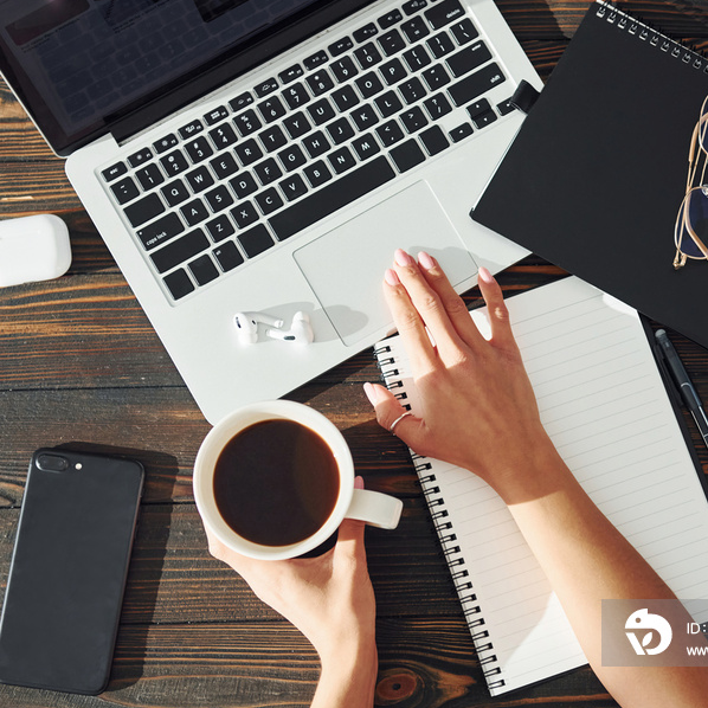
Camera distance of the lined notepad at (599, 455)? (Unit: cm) 71.4 centimetres
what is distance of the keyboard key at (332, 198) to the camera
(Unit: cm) 70.7 centimetres
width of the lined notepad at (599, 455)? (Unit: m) 0.198 metres
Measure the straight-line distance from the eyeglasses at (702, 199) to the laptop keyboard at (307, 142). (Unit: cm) 26.8 centimetres
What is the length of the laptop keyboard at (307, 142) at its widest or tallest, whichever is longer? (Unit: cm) 26.7 centimetres
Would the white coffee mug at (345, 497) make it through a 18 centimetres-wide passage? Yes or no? yes
